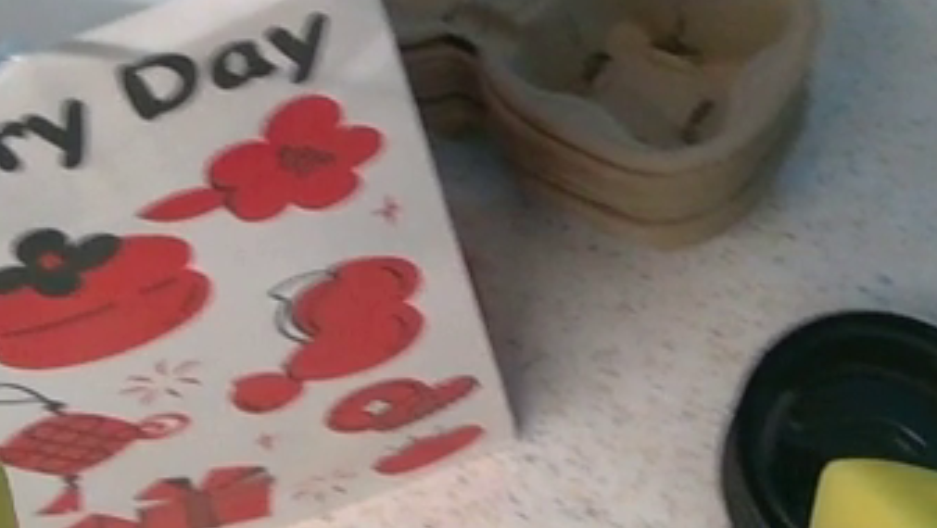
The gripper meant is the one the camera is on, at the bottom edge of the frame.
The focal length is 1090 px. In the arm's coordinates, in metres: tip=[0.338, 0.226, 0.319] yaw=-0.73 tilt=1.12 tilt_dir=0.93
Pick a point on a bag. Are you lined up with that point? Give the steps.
Bag: at (4, 184)
Spot straight below the gripper: below the image
Offset right in the image ≈ -0.097 m
Offset up in the image ≈ 0.093 m
Image right, in the arm's axes = (cos(yaw), sin(yaw)) = (cos(-0.73), sin(-0.73)) = (0.745, -0.667)
Image up, in the arm's axes = (-sin(yaw), cos(yaw)) = (0.667, 0.745)
Move = offset right · image right + offset up · image up = -0.097 · (0.745, -0.667) + 0.093 · (0.667, 0.745) = (-0.010, 0.134) m
New position = tip + move = (0.338, 0.226) + (-0.010, 0.134) = (0.328, 0.360) m
Distance to move = √((-0.010)² + 0.134²) = 0.134 m
Lined up (within 0.02 m)? 0.134 ≥ 0.02, so no
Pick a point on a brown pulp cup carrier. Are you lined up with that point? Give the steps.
Brown pulp cup carrier: at (618, 29)
Spot straight below the gripper: below the image
Offset right in the image ≈ 0.040 m
Offset up in the image ≈ 0.256 m
Image right, in the arm's axes = (cos(yaw), sin(yaw)) = (cos(-0.73), sin(-0.73)) = (0.745, -0.667)
Image up, in the arm's axes = (-sin(yaw), cos(yaw)) = (0.667, 0.745)
Move = offset right · image right + offset up · image up = 0.040 · (0.745, -0.667) + 0.256 · (0.667, 0.745) = (0.201, 0.164) m
New position = tip + move = (0.338, 0.226) + (0.201, 0.164) = (0.539, 0.390) m
Distance to move = √(0.201² + 0.164²) = 0.259 m
Lined up (within 0.02 m)? 0.259 ≥ 0.02, so no
